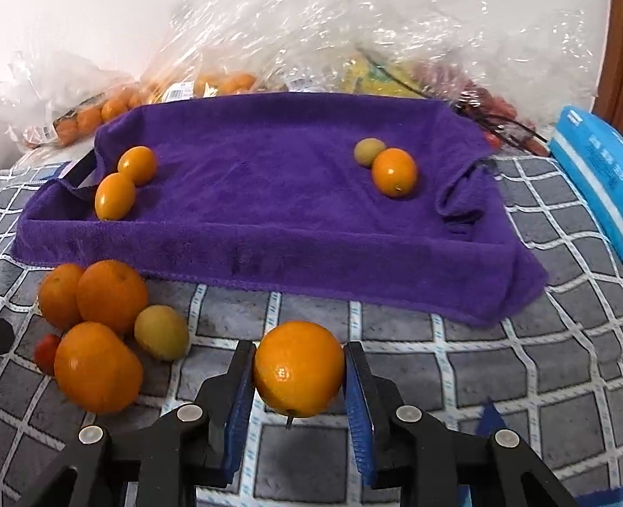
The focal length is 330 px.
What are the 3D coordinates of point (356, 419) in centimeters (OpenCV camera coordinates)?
(1.3, 4.6, 8.4)

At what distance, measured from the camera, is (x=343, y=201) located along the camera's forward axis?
22.4 centimetres

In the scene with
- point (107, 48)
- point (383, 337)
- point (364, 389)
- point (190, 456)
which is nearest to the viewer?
point (190, 456)

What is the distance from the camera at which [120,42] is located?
1.253 feet

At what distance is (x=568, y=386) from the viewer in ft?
0.38

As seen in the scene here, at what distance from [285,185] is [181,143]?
142 millimetres

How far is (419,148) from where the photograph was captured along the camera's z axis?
270 millimetres

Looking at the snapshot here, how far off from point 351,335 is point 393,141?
198 millimetres

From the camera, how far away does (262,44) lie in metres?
0.34

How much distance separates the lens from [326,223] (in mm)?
209

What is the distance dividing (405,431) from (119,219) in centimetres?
22.7

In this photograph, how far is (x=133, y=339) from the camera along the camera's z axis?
152mm

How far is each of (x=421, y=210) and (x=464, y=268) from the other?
0.250ft

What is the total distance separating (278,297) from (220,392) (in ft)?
0.31

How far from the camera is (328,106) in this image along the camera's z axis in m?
0.30

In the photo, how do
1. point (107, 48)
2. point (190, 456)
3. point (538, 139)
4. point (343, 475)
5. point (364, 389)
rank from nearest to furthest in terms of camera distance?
point (190, 456) < point (364, 389) < point (343, 475) < point (538, 139) < point (107, 48)

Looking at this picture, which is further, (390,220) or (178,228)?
(390,220)

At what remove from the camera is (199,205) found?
228 millimetres

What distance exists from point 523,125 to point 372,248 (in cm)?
28.9

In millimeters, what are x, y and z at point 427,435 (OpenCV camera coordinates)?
(28, 42, 66)

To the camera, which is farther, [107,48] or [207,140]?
[107,48]

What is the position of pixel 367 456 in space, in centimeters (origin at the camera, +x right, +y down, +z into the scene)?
(1.4, 4.8, 6.7)

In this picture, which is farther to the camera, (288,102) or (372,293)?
(288,102)
